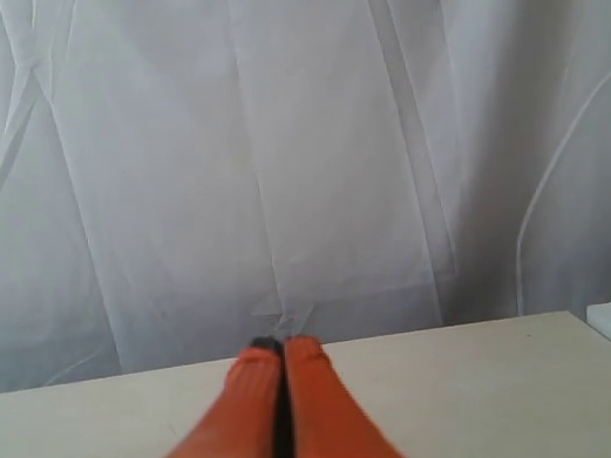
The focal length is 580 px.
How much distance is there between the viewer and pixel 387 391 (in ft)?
1.989

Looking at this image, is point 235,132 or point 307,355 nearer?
point 307,355

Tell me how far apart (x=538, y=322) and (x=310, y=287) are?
0.294 meters

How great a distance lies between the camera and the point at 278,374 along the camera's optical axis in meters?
0.098

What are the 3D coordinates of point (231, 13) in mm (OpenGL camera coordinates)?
(-92, 268, -716)

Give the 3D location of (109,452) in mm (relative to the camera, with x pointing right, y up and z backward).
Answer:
(-191, -219, -565)

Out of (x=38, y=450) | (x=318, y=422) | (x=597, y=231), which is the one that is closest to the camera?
(x=318, y=422)

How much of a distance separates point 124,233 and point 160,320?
0.446ft

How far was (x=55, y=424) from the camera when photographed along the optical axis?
626 millimetres

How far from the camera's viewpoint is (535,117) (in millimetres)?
758

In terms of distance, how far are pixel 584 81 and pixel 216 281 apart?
1.798ft

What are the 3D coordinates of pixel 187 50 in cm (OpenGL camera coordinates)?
(-15.0, 22.6, -72.8)

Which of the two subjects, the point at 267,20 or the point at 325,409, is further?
the point at 267,20

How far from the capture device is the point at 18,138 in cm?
75.6

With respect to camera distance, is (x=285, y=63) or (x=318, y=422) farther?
(x=285, y=63)

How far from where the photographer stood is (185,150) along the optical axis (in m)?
0.762

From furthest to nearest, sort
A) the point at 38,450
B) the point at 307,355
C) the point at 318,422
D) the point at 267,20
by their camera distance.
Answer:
the point at 267,20 → the point at 38,450 → the point at 307,355 → the point at 318,422

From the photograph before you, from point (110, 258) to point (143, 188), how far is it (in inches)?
4.46

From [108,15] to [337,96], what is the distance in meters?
0.303

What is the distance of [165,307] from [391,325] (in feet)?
1.055

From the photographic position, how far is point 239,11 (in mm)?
716

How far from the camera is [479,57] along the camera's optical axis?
0.736 m

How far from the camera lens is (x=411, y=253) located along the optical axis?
2.624ft
